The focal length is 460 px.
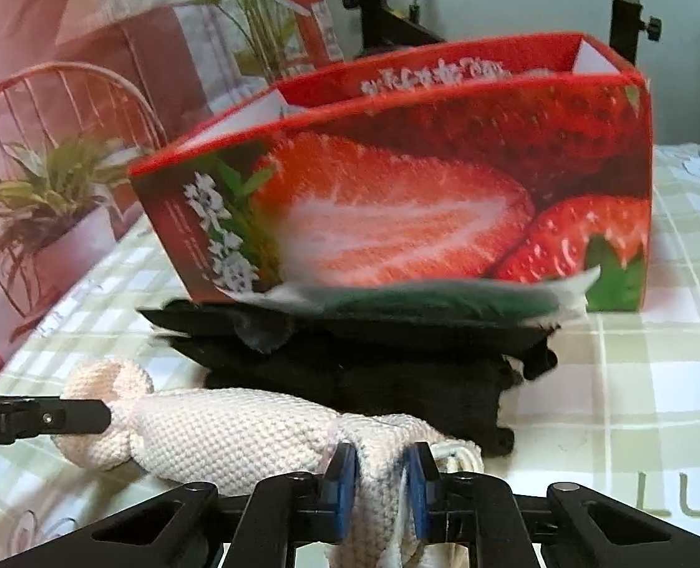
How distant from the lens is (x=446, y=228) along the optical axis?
0.766 ft

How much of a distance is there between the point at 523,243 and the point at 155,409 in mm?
199

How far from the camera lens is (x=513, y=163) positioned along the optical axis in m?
0.20

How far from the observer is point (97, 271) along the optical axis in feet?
1.79

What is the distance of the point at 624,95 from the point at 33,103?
2.260 feet

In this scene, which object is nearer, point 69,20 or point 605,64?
point 605,64

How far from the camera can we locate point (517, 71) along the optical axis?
1.189 feet

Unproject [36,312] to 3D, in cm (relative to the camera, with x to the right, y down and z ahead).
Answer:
(-45.4, 2.5, 56.2)

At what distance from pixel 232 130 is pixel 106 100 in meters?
0.39

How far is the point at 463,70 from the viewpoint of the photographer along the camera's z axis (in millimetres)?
381

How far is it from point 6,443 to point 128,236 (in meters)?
0.50

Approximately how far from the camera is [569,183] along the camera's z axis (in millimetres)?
195

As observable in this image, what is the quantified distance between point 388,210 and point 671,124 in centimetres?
119.7

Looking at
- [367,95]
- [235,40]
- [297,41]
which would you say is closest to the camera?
[367,95]

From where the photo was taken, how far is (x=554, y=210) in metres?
0.21

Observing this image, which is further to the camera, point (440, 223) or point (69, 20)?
point (69, 20)

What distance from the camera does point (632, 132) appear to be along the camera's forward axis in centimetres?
16.8

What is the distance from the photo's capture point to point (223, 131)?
37.2cm

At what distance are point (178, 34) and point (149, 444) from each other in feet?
2.41

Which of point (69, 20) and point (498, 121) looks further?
point (69, 20)

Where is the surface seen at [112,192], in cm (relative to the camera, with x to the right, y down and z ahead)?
(-36.6, -15.0, 64.6)

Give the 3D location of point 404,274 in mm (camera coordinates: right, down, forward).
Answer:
(30, -5, 260)

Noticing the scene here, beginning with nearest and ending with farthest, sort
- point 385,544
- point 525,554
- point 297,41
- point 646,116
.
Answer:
point 525,554
point 385,544
point 646,116
point 297,41
